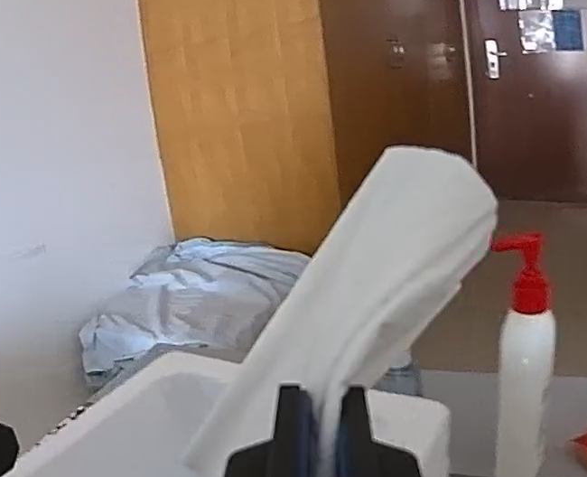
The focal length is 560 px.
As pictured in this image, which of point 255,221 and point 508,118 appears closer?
point 255,221

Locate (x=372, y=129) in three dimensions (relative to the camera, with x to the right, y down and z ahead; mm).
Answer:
(248, -346, 1723)

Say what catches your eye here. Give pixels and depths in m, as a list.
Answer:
- foam box (103,439): 0.266 m

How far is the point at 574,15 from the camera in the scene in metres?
3.094

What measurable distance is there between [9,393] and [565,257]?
101.34 inches

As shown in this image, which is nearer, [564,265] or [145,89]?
[145,89]

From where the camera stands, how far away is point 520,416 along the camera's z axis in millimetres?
351

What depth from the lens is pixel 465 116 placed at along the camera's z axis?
3430mm

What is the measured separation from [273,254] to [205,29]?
67.5 centimetres

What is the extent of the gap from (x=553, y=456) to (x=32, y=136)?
4.234ft

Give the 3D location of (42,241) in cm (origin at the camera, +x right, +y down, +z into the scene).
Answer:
(-63.3, 0.4, 129.9)

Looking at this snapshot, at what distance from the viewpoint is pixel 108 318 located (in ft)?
4.513

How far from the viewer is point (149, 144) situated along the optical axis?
1.654m

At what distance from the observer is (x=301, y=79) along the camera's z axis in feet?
4.677

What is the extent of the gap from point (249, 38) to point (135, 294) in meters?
0.772

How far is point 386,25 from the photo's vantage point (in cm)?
186.6

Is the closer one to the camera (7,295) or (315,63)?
(7,295)

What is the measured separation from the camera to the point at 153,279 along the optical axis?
5.150ft
